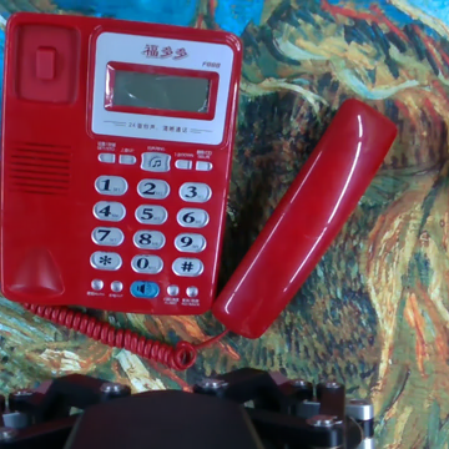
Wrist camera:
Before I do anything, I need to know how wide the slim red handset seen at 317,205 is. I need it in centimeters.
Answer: 4.5 cm wide.
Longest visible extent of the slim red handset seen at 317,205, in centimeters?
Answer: About 19.1 cm, I think.
